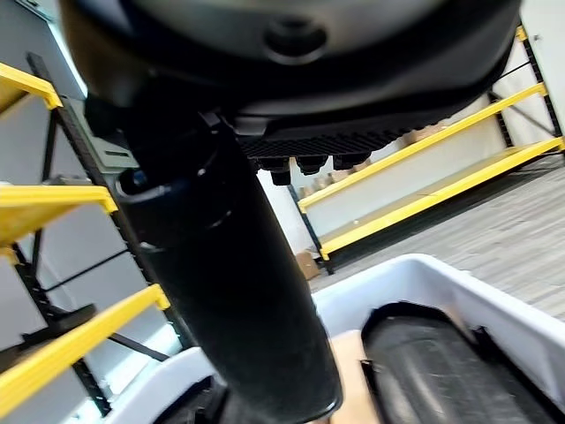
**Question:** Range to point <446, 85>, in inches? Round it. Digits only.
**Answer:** 2

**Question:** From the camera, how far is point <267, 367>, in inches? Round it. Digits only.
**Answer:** 3

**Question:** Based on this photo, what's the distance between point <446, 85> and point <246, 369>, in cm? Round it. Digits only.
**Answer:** 9

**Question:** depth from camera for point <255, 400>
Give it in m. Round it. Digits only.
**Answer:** 0.09

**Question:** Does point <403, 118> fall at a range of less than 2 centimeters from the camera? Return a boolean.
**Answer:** False

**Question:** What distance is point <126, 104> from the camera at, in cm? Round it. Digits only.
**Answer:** 6

